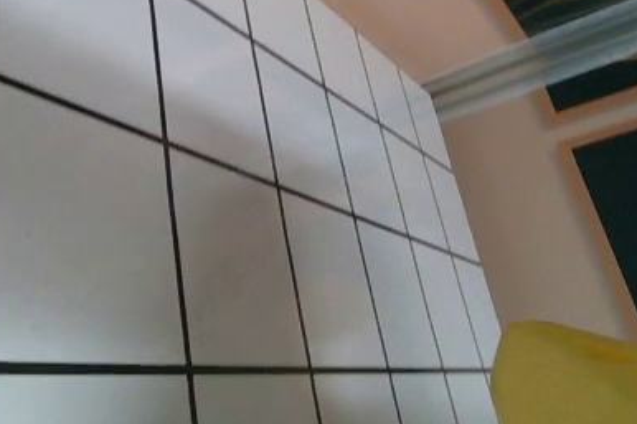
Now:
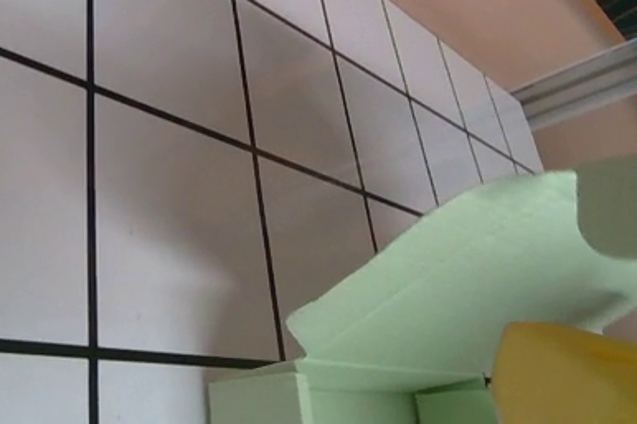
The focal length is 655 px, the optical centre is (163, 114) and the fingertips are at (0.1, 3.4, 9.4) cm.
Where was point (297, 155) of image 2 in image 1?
[208, 146]
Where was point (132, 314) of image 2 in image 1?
[25, 324]
